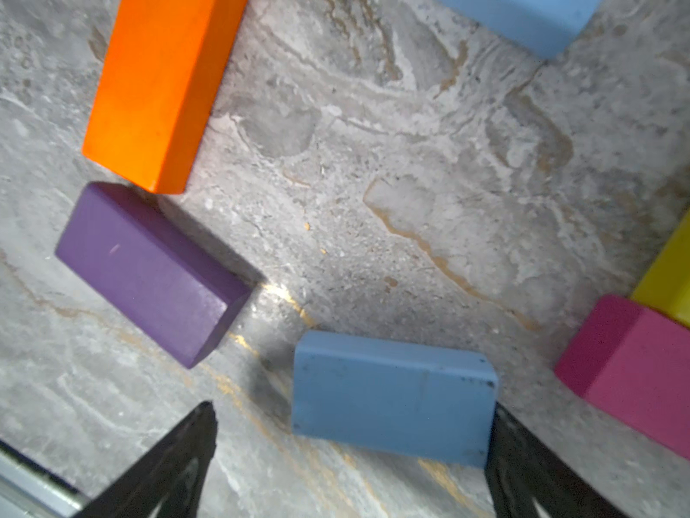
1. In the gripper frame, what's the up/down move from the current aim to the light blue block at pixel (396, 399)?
0.013 m up
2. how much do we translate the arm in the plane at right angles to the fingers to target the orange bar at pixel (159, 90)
0.058 m left / 0.090 m up
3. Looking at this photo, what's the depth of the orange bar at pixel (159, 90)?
0.088 m
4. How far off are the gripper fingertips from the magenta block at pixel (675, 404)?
0.088 m
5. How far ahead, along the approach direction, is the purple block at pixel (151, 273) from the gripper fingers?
0.018 m
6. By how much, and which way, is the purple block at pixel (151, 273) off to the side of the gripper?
0.065 m left
